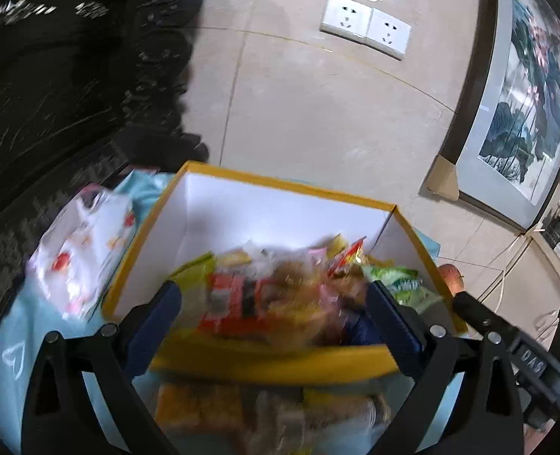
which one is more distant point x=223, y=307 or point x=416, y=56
That's point x=416, y=56.

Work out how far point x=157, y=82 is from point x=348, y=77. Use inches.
Just about 13.6 in.

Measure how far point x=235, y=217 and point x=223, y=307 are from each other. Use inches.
Best guess: 6.6 in.

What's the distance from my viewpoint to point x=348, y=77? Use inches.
That's 14.1 in.

